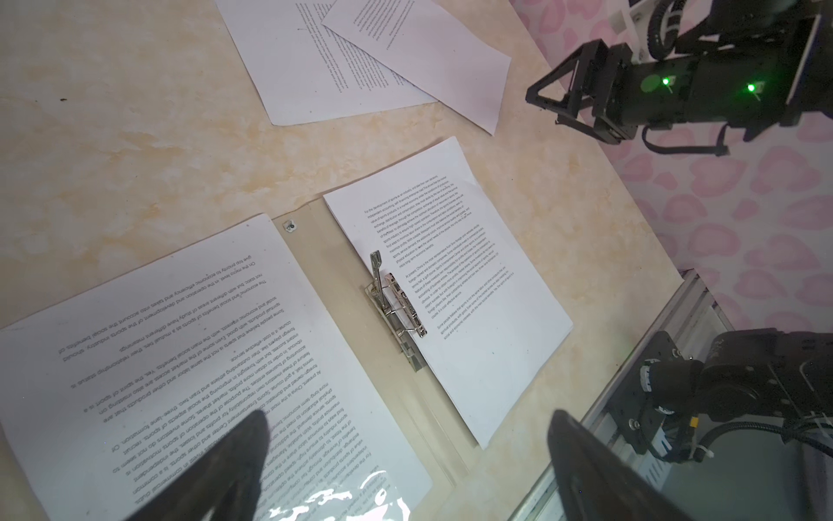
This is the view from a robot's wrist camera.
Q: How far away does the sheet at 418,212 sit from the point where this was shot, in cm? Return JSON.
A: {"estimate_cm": 37}
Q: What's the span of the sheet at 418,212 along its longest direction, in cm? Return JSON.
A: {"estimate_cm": 31}
